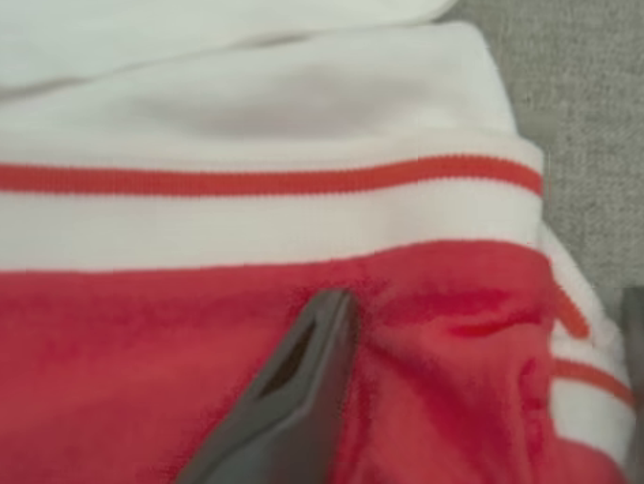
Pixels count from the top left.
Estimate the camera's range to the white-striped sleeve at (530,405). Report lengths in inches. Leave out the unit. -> 3.2
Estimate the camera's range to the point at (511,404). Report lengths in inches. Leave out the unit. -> 3.1
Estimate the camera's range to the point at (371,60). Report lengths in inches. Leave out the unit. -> 4.1
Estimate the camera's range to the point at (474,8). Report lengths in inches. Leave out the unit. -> 5.1
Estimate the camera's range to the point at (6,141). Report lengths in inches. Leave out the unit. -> 4.2
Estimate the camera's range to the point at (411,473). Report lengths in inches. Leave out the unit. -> 3.2
